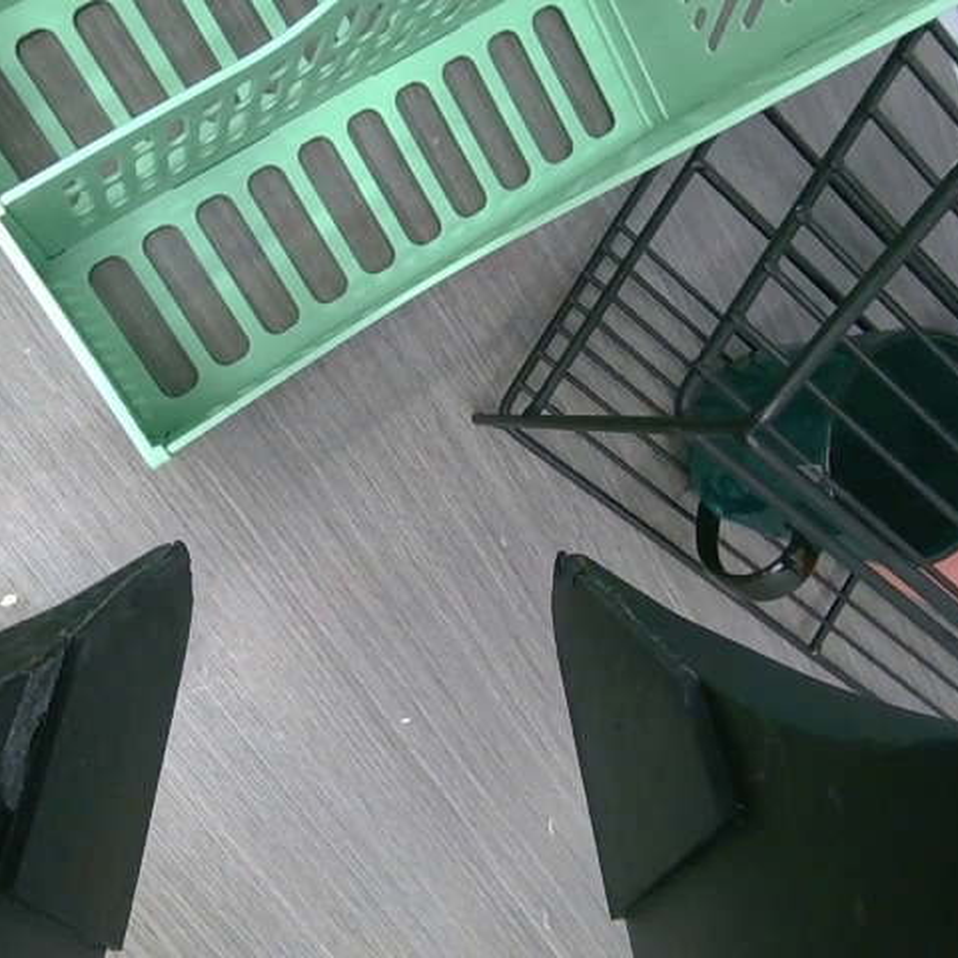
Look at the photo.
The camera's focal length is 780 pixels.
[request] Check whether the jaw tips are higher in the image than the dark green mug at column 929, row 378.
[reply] no
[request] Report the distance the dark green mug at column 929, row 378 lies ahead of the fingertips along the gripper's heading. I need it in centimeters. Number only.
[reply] 14.0
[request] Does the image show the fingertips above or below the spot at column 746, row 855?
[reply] above
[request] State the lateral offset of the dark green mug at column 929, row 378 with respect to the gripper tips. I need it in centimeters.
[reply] right by 21.2
